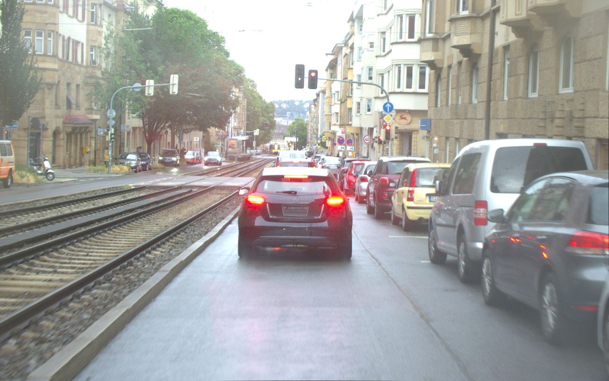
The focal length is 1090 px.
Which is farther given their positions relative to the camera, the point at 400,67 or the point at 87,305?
the point at 400,67

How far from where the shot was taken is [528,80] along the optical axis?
32.9 meters

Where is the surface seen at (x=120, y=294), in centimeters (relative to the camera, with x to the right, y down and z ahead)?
(-203, 119, 1210)

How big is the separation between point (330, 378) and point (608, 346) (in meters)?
1.98

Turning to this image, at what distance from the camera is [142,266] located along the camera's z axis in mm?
15463

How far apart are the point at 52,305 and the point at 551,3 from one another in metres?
19.0

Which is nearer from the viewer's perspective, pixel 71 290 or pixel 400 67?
pixel 71 290

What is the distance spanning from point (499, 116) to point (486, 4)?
4714 mm

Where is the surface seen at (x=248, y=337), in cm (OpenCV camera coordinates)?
(-47, 132, 958)

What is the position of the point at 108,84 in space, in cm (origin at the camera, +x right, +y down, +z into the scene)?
(-1324, -691, 7403)

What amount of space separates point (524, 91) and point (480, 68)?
8947 millimetres

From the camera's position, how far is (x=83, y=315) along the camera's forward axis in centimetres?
1095

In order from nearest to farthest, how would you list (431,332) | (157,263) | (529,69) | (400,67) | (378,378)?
(378,378), (431,332), (157,263), (529,69), (400,67)

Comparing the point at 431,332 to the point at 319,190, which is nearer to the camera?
the point at 431,332

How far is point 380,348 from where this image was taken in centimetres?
918

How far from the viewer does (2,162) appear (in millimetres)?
41766

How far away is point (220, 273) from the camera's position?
1451 cm

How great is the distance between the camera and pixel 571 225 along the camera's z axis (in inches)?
344

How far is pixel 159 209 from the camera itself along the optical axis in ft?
96.8

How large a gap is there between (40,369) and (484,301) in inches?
253

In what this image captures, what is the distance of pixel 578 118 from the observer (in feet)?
87.9

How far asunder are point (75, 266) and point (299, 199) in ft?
11.1

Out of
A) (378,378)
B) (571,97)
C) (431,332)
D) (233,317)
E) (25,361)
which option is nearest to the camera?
(378,378)
